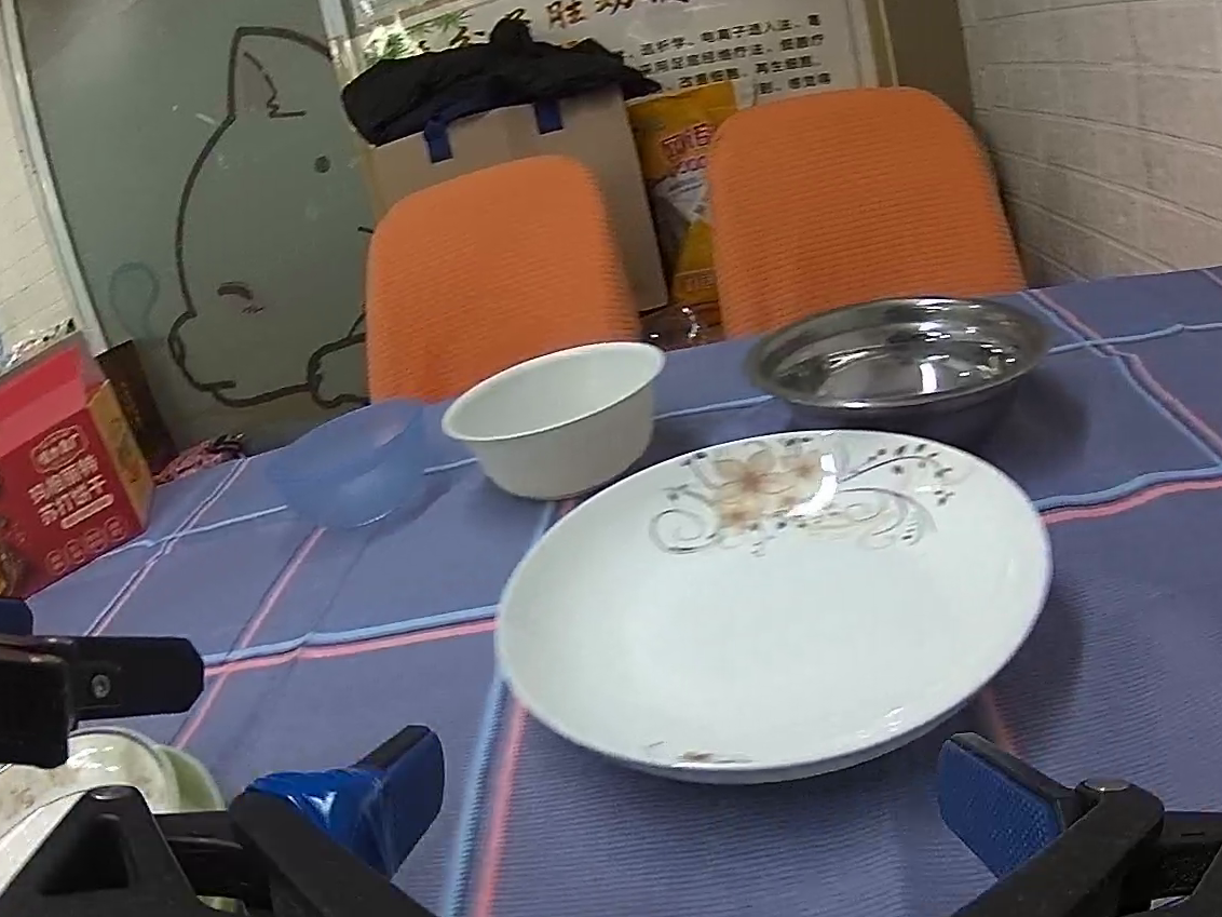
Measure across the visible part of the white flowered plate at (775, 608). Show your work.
Real size ≈ 16.4 cm
Edges: (498, 652), (1050, 564)
Size in pixels = √((1050 − 498)² + (652 − 564)²) = 559 px
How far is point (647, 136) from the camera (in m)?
1.157
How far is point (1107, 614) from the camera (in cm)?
23.2
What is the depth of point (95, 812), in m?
0.068
